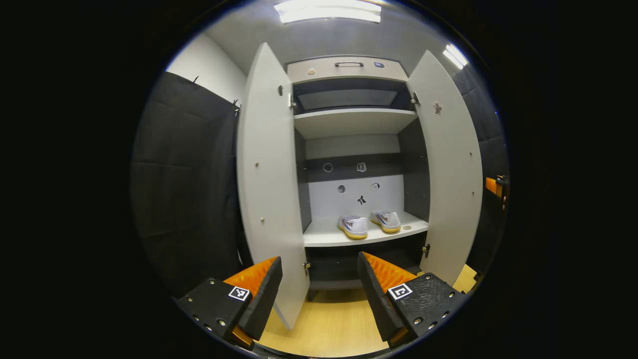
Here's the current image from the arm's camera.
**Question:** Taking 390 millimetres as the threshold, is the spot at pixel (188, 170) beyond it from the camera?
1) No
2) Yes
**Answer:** 2

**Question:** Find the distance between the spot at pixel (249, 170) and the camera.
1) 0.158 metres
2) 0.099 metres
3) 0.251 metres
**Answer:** 3

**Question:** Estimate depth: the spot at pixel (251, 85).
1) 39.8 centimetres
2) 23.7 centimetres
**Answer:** 2

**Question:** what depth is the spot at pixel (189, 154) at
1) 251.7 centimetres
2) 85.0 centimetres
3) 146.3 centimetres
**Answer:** 2

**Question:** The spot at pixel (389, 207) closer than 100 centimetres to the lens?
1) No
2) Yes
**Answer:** 2

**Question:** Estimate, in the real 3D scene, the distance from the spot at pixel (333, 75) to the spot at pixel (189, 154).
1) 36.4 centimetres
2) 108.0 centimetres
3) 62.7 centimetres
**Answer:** 2

